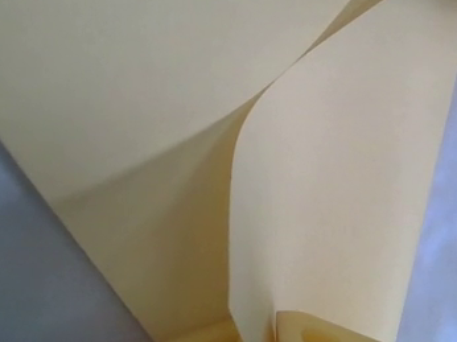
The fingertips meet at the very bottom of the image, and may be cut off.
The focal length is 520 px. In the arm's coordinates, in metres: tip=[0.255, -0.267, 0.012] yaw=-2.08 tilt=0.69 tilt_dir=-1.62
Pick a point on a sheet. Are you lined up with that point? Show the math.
Sheet: pixel (182, 23)
Going straight down, the gripper lands at: (270, 335)
Error right in the image ~ -0.016 m
Error up in the image ~ 0.054 m
Image right, in the arm's axes = (cos(yaw), sin(yaw)) = (cos(-2.08), sin(-2.08)) = (-0.487, -0.873)
Image up, in the arm's axes = (-sin(yaw), cos(yaw)) = (0.873, -0.487)
Move = error right * image right + error up * image up = -0.016 * (-0.487, -0.873) + 0.054 * (0.873, -0.487) = (0.055, -0.012) m
New position = tip + move = (0.255, -0.267) + (0.055, -0.012) = (0.310, -0.279) m
Distance to move = sqrt(0.055**2 + (-0.012)**2) = 0.056 m
Lined up (within 0.02 m)? 0.056 >= 0.02, so no
